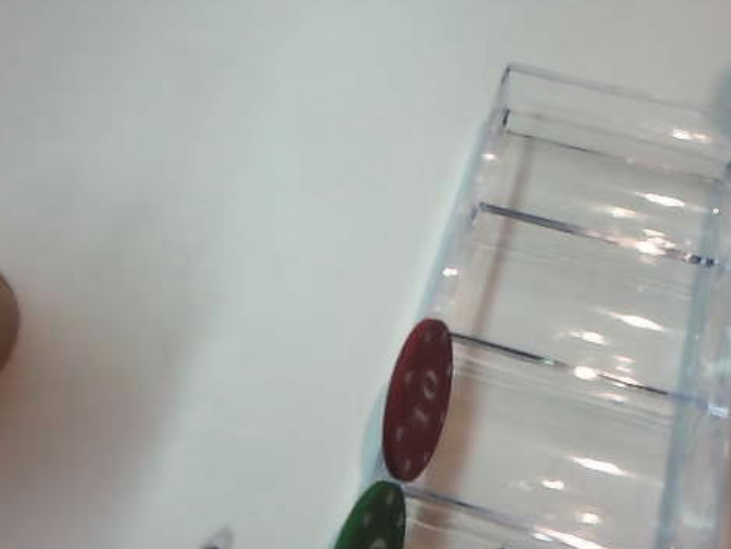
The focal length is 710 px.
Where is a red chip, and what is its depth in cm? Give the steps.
Pixel: (423, 368)
Edge pixels: (402, 479), (433, 320)
Size in the image = √((433 - 402)² + (479 - 320)²) = 162 px
Physical size ≈ 3.6 cm
Distance from the camera = focal length × physical size / size in the image = 710 × 3.6 / 162 = 15.8 cm
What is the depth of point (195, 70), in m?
0.238
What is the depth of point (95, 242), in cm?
20.9
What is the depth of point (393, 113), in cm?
23.0
